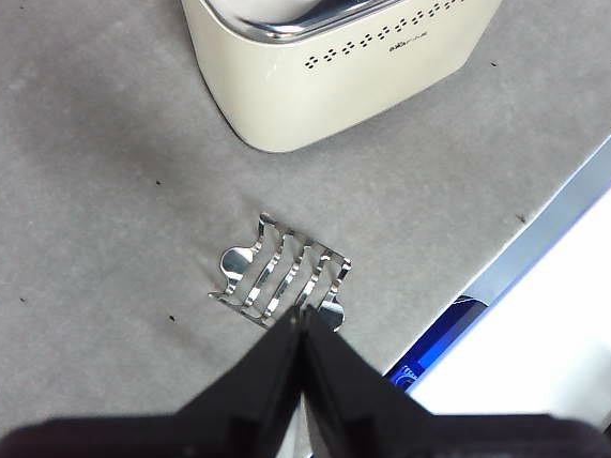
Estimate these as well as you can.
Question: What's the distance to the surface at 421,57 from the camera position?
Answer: 38.4 centimeters

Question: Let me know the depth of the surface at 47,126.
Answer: 44.9 centimeters

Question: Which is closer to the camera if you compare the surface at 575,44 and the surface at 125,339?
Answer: the surface at 125,339

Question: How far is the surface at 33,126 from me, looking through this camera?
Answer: 44.8 centimeters

